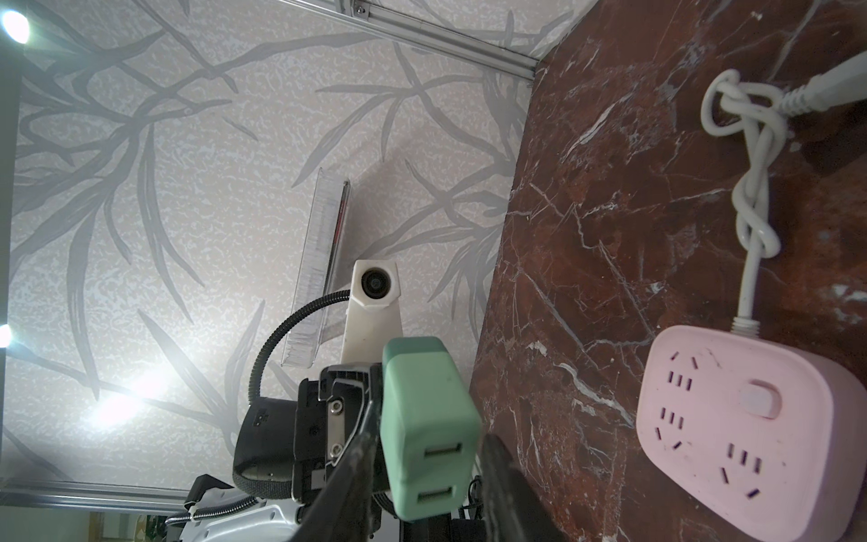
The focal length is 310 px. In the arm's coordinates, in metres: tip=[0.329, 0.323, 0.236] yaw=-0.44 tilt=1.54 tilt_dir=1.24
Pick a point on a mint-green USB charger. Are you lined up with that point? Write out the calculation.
Mint-green USB charger: pixel (431, 420)
Going straight down, the gripper lands: right of the picture
Offset right in the picture ≈ 0.018 m (measured in the arm's xy plane; from this camera angle, the point appears left of the landing spot)
Offset up in the picture ≈ -0.003 m
Picture right, in the arm's axes = (cos(yaw), sin(yaw)) = (cos(-0.44), sin(-0.44)) = (0.905, -0.426)
Picture up, in the arm's axes = (-sin(yaw), cos(yaw)) = (0.426, 0.905)
Move = offset right · picture right + offset up · picture up = 0.018 · (0.905, -0.426) + (-0.003) · (0.426, 0.905) = (0.015, -0.010) m
New position = tip + move = (0.329, 0.323) + (0.015, -0.010) = (0.344, 0.313) m
Length of the move = √(0.015² + (-0.010)²) = 0.018 m
Lined up (within 0.02 m)? 0.018 < 0.02, so yes
